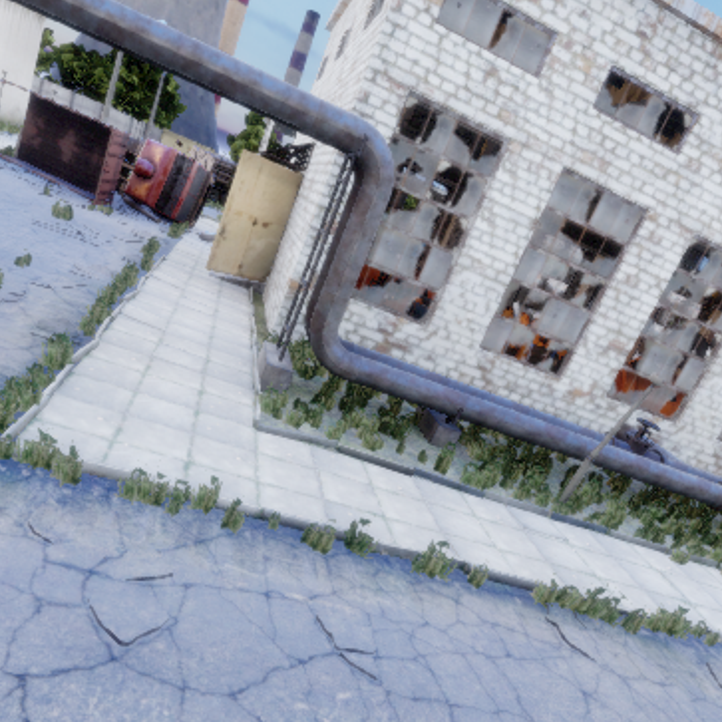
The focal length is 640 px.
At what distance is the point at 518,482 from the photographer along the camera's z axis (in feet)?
45.3

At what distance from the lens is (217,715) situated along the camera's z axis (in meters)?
4.71

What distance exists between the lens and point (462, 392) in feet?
45.6

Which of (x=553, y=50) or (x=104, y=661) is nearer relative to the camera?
(x=104, y=661)

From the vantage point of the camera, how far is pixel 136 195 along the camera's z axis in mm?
30749

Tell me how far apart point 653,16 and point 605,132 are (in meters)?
2.68

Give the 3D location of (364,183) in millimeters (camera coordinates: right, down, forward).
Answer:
(74, -3190, 12281)

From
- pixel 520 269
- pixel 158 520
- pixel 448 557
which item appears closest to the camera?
pixel 158 520

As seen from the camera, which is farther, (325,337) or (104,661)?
(325,337)

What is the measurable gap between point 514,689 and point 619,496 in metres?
10.3

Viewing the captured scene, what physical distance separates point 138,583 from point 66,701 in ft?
5.07

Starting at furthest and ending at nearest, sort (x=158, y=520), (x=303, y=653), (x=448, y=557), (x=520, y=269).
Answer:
1. (x=520, y=269)
2. (x=448, y=557)
3. (x=158, y=520)
4. (x=303, y=653)

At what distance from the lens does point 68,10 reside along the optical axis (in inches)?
421

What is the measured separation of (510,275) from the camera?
58.4ft

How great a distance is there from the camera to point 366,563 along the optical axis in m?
7.86

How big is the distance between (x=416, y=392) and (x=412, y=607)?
21.5 ft

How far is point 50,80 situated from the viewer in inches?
2530

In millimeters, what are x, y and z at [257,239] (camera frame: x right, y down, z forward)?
(-3499, -3945, 22155)

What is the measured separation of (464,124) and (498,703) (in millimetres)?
14700

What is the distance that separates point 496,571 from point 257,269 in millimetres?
16184

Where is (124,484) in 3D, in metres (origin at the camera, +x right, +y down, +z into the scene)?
(-2.82, 1.50, 7.45)

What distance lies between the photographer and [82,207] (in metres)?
25.3

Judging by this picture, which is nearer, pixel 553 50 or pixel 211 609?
pixel 211 609
